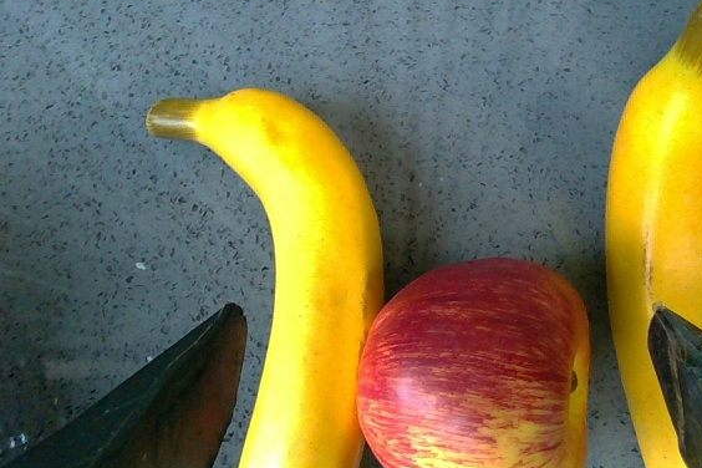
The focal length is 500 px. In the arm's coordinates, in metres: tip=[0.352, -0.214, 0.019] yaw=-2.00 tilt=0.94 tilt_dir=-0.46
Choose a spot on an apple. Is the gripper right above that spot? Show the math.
Apple: at (473, 390)
Going straight down, the gripper lands at: (424, 345)
Error right in the picture ~ 0.012 m
Error up in the picture ~ -0.011 m
Picture right, in the arm's axes = (cos(yaw), sin(yaw)) = (cos(-2.00), sin(-2.00)) = (-0.416, -0.909)
Picture up, in the arm's axes = (-sin(yaw), cos(yaw)) = (0.909, -0.416)
Move = error right * picture right + error up * picture up = 0.012 * (-0.416, -0.909) + (-0.011) * (0.909, -0.416) = (-0.015, -0.006) m
Goal = tip + move = (0.352, -0.214) + (-0.015, -0.006) = (0.337, -0.220) m
Length of the move = sqrt((-0.015)**2 + (-0.006)**2) = 0.016 m
Lined up (within 0.02 m)? 0.016 < 0.02, so yes
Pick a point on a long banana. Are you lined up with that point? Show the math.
Long banana: at (672, 198)
Going straight down, the gripper lands at: (424, 345)
Error right in the picture ~ 0.086 m
Error up in the picture ~ 0.053 m
Picture right, in the arm's axes = (cos(yaw), sin(yaw)) = (cos(-2.00), sin(-2.00)) = (-0.416, -0.909)
Picture up, in the arm's axes = (-sin(yaw), cos(yaw)) = (0.909, -0.416)
Move = error right * picture right + error up * picture up = 0.086 * (-0.416, -0.909) + 0.053 * (0.909, -0.416) = (0.012, -0.100) m
Goal = tip + move = (0.352, -0.214) + (0.012, -0.100) = (0.364, -0.314) m
Length of the move = sqrt(0.012**2 + (-0.100)**2) = 0.101 m
Lined up (within 0.02 m)? 0.101 >= 0.02, so no
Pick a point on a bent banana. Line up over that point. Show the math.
Bent banana: at (318, 286)
Going straight down, the gripper lands at: (424, 345)
Error right in the picture ~ -0.031 m
Error up in the picture ~ 0.023 m
Picture right, in the arm's axes = (cos(yaw), sin(yaw)) = (cos(-2.00), sin(-2.00)) = (-0.416, -0.909)
Picture up, in the arm's axes = (-sin(yaw), cos(yaw)) = (0.909, -0.416)
Move = error right * picture right + error up * picture up = -0.031 * (-0.416, -0.909) + 0.023 * (0.909, -0.416) = (0.034, 0.019) m
Goal = tip + move = (0.352, -0.214) + (0.034, 0.019) = (0.386, -0.195) m
Length of the move = sqrt(0.034**2 + 0.019**2) = 0.039 m
Already lined up (within 0.02 m)? 0.039 >= 0.02, so no
